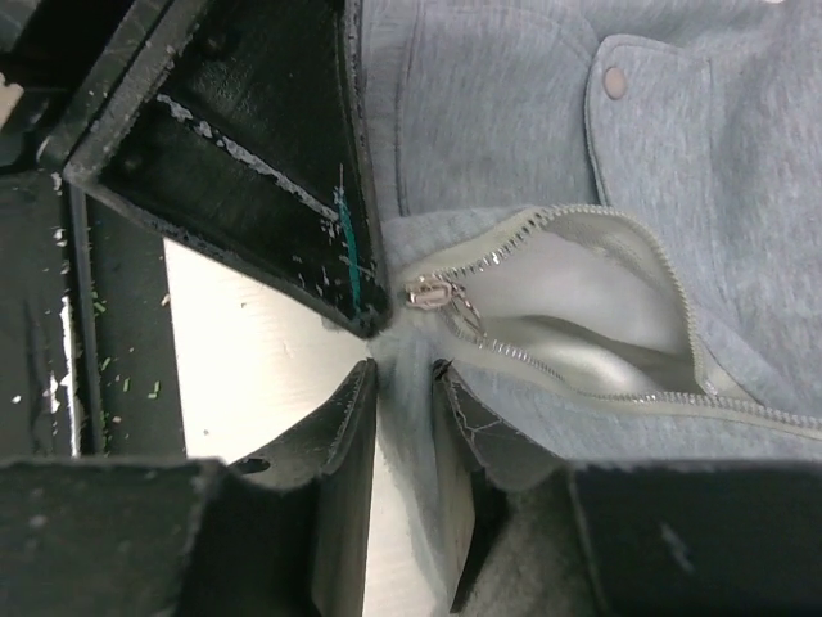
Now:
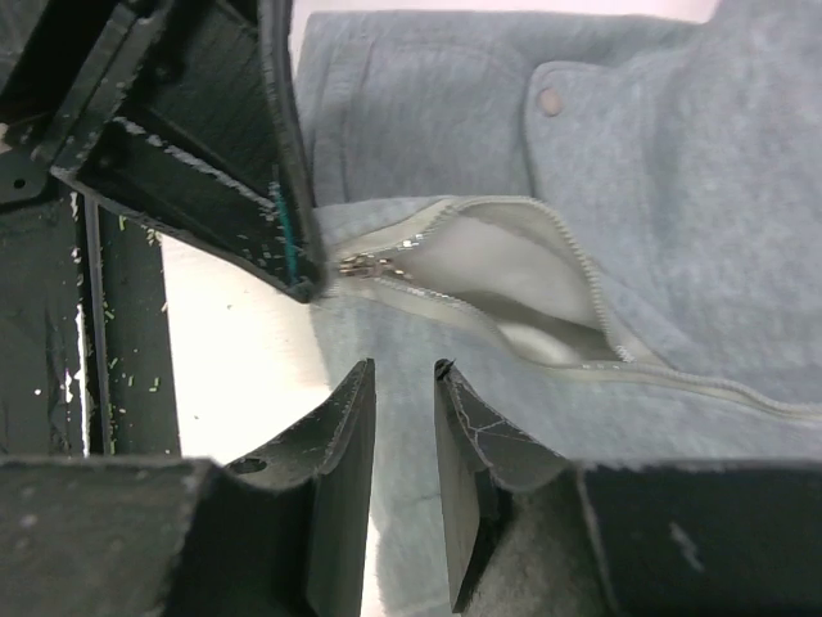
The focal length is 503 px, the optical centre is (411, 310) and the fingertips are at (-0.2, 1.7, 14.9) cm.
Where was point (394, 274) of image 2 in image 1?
[463, 298]
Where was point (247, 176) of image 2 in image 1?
[308, 179]
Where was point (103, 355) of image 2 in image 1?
[93, 354]
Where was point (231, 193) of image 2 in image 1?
[290, 201]
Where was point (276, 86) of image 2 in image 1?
[357, 59]
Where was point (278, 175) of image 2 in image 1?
[343, 177]
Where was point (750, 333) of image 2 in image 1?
out of view
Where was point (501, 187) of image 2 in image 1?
[558, 180]
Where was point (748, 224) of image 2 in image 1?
out of view
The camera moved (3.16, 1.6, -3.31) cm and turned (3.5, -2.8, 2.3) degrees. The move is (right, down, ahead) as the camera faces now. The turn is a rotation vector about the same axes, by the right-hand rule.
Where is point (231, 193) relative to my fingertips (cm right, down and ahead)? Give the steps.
Match in image 1: (290, 201)
Lens distortion: small
Corrected for the turn = (290, 201) rotated by (-3.5, 2.8, -2.3) degrees = (313, 238)
Shift in x = 313 - 231 = 82 px
Pixels from centre = 313 - 411 = -98 px
Depth = (focal length * move right - pixels from centre * move ahead) / shift = (503 * 3.16 - (-98) * (-3.31)) / 82 = (1589.48 - 324.38) / 82 = 1265.1 / 82 = 15.4 cm
Right of the camera = (x - centre x) * depth / focal length = (231 - 411) * 15.4 / 503 = -5.5 cm
Down from the camera = (y - centre y) * depth / focal length = (193 - 310) * 15.4 / 503 = -3.6 cm
From the fingertips = (right, down, depth) - fingertips = (-5.5, -3.6, 15.4) - (-0.2, 1.7, 14.9) = (-5.3, -5.3, 0.5) cm
Between the fingers? no
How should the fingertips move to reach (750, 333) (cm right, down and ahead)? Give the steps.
Match in image 1: out of view, so can't triangulate
Estimated depth: about 24.7 cm
Right of the camera: about 16.9 cm
Down from the camera: about 1.2 cm
From the fingertips = (right, down, depth) - fingertips = (16.9, 1.2, 24.7) - (-0.2, 1.7, 14.9) = (17.1, -0.5, 9.8) cm
Between the fingers? no
